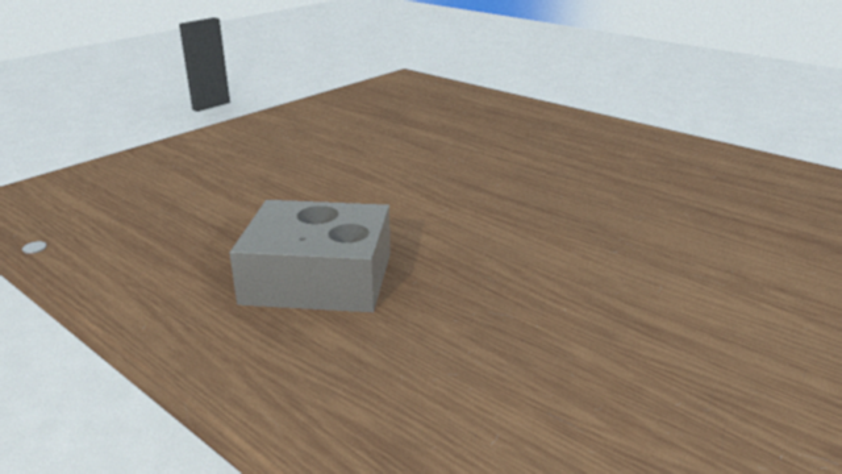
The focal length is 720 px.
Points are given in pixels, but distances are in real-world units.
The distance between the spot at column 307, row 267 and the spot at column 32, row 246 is 28.1 centimetres.
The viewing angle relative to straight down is 62 deg.
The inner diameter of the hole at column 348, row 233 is 3.3 centimetres.
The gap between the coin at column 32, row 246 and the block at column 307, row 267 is 20.0 centimetres.
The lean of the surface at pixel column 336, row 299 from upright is 0 deg.
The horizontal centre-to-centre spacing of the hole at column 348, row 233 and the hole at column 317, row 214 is 4.4 centimetres.
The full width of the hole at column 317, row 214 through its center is 3.5 centimetres.
